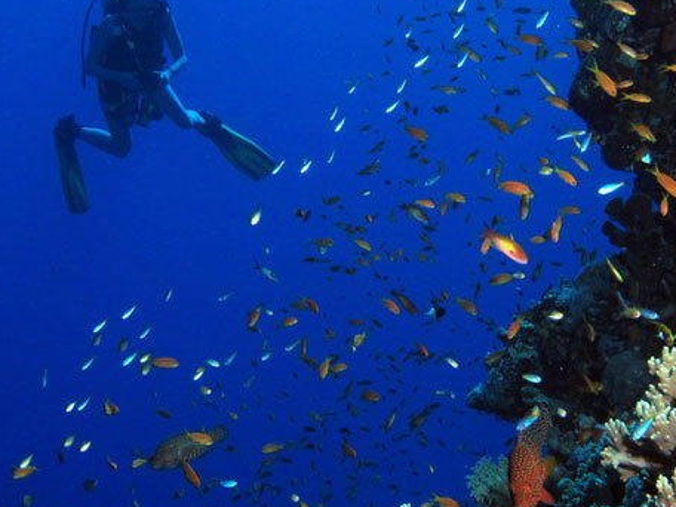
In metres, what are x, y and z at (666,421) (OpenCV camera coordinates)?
(1.52, 0.77, 3.42)

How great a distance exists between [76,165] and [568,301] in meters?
13.2

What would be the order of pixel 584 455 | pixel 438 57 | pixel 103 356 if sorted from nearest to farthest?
pixel 584 455 → pixel 438 57 → pixel 103 356

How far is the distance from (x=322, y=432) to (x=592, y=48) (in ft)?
21.8

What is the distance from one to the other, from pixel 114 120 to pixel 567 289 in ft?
38.3

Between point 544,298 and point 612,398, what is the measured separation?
6.22 ft

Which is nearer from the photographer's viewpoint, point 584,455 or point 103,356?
point 584,455

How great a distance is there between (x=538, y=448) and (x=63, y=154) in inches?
590

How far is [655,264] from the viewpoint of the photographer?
7936 mm

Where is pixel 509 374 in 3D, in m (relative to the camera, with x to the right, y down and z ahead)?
(2.11, 1.47, 8.99)

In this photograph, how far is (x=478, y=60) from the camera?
8.41 m

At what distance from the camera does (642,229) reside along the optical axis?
26.2 feet

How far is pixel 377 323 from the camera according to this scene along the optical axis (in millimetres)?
9734

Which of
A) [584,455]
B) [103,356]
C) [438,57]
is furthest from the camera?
[103,356]

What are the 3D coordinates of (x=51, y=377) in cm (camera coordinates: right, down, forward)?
(-3108, 1312, 7478)

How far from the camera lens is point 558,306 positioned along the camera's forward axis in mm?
8816

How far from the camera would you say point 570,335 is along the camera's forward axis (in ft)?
28.0

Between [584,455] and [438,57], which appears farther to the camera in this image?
[438,57]

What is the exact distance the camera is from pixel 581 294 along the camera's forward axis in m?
8.56

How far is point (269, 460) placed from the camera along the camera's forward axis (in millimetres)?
9358

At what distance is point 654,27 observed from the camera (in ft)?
24.4

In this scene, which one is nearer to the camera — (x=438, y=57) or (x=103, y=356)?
(x=438, y=57)

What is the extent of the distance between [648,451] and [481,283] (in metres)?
5.24
